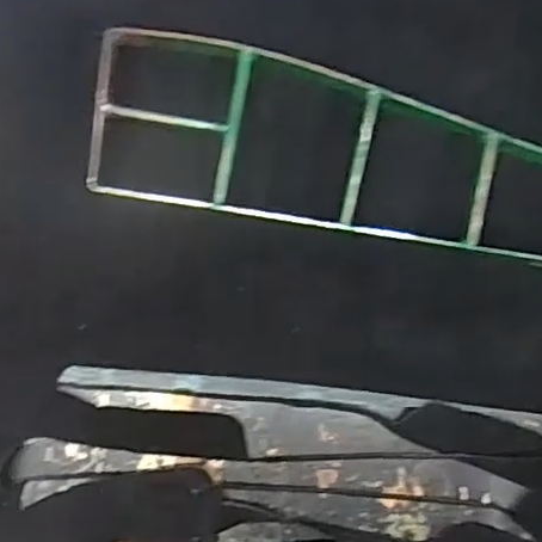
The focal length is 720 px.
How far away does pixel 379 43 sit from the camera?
1.656 ft

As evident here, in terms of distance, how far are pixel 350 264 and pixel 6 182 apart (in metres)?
0.242

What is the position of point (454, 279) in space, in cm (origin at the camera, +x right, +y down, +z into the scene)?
(12.1, 0.7, 48.4)

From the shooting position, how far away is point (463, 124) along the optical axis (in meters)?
0.481

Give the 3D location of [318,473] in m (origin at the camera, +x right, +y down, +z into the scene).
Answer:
(0.034, 0.148, 0.513)

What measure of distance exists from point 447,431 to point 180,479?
0.639ft

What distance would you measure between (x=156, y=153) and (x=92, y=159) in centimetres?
4.2

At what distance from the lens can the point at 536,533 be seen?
521mm

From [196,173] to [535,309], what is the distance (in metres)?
0.240

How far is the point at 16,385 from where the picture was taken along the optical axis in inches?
19.29

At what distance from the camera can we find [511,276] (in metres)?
0.478

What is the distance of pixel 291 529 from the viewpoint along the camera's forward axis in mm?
508

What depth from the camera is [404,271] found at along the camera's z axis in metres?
0.489

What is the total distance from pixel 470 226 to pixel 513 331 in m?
0.078

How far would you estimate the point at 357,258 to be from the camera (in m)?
0.491

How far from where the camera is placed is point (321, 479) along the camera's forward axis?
1.681ft

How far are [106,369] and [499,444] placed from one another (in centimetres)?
28.8

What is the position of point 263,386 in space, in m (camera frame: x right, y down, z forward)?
(-0.006, 0.080, 0.488)
